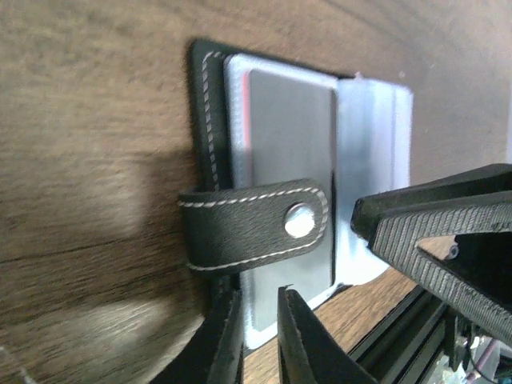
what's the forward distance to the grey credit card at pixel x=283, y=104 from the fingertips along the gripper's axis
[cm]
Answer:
4.0 centimeters
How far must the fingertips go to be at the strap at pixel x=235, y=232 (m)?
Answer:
0.032 meters
